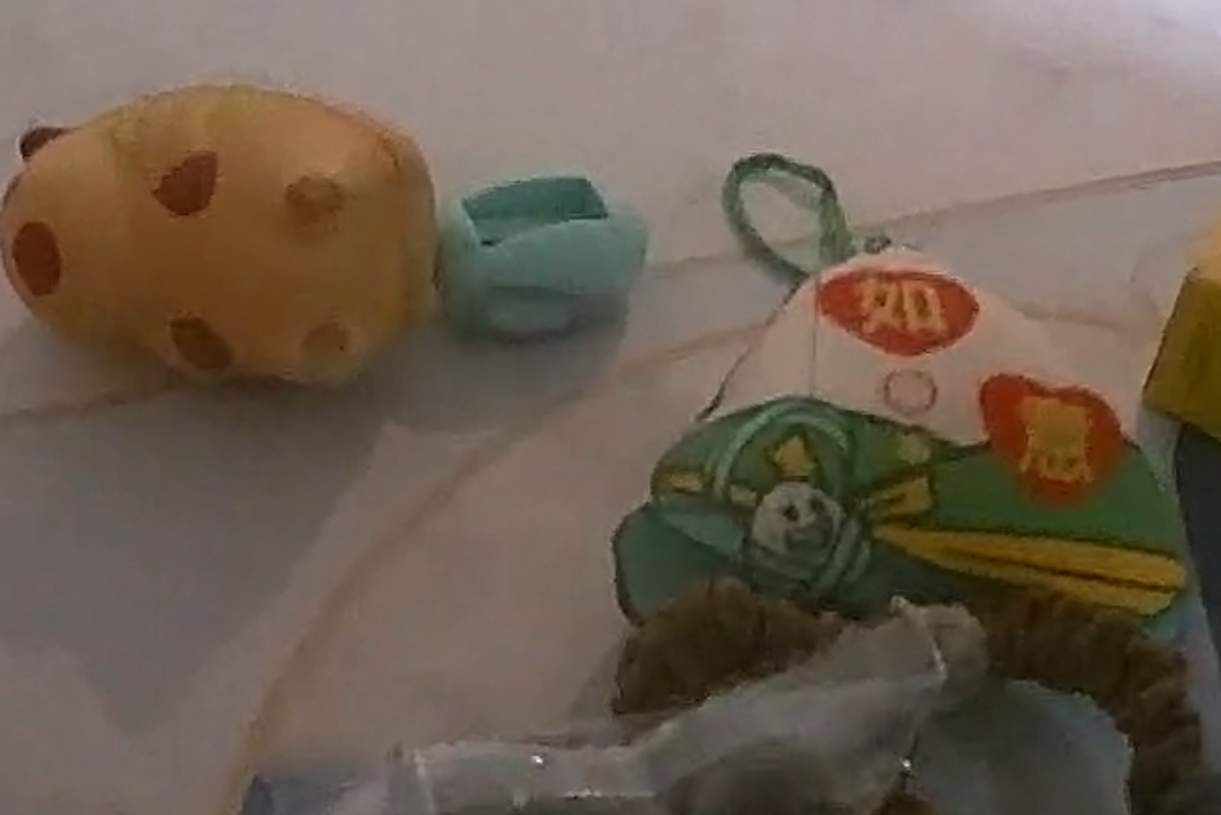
Does the orange spotted plush toy come in wider than 11 cm? (yes/no)
no
With the wrist camera held in place, toward which side should the orange spotted plush toy be moved to centre it horizontally in the image?
right
